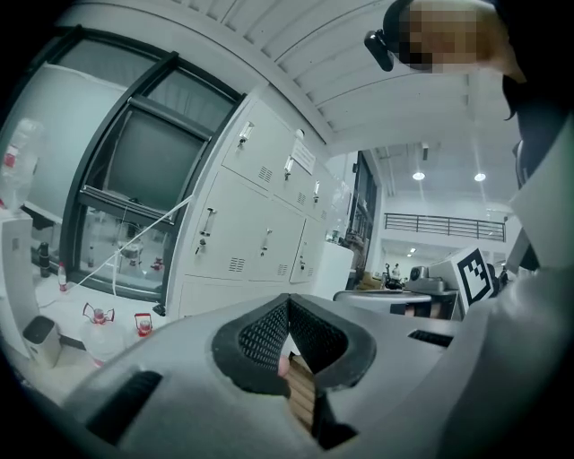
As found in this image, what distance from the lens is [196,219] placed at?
1.461 feet

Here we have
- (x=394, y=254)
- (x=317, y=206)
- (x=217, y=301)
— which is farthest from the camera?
(x=394, y=254)

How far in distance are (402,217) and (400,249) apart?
131.0 centimetres

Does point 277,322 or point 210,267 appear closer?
point 277,322

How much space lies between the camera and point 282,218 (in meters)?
0.737

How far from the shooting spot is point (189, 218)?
18.27 inches

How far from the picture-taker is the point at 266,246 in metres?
0.681

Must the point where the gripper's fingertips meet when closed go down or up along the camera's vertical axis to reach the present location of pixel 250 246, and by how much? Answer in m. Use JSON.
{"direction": "down", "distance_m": 0.041}

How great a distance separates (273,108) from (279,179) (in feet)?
3.606

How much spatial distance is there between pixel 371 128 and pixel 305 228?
1.685 metres

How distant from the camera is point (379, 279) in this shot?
13.589 ft

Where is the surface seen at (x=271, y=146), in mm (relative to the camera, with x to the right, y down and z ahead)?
(-82, -413, 642)

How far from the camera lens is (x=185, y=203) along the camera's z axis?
727 mm

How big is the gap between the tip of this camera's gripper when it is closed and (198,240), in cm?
48.5

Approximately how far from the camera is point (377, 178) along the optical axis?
4714mm

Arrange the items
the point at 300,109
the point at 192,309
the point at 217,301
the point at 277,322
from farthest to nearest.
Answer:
1. the point at 300,109
2. the point at 217,301
3. the point at 192,309
4. the point at 277,322

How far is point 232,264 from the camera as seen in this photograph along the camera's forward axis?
1.832 ft

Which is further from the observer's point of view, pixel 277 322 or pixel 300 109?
pixel 300 109

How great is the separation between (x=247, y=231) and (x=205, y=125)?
1206 mm

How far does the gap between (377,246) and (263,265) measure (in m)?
5.638

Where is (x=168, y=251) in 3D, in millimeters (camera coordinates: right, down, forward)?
(-988, 213, 902)

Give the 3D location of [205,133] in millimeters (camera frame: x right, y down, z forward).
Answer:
(-724, -829, 959)

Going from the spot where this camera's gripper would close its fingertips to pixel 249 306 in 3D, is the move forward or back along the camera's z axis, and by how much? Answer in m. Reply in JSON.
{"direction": "back", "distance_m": 0.025}

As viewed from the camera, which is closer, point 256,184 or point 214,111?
point 256,184

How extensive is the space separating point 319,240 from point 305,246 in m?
0.175

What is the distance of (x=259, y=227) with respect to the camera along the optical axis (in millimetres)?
642

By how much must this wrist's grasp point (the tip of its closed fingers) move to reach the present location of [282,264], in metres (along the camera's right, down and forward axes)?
(-0.032, 0.174, 0.658)
